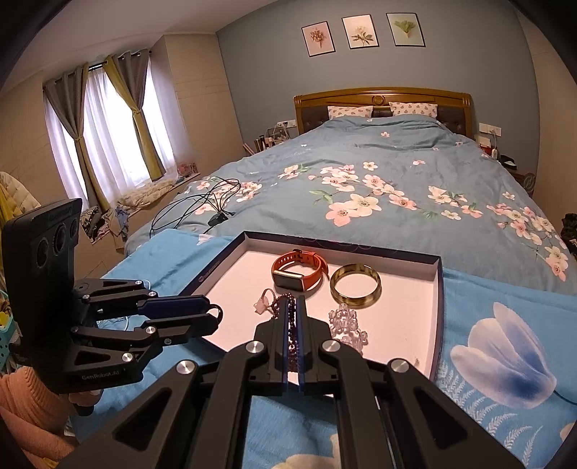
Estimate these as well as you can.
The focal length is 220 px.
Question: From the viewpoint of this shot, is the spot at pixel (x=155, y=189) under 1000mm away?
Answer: no

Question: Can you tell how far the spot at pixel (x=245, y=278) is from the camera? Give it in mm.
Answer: 314mm

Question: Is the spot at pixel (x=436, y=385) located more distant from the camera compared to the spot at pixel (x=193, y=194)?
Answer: no

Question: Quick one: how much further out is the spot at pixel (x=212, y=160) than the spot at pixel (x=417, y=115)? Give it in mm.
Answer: 1135mm

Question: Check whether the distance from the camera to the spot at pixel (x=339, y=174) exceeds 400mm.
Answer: yes

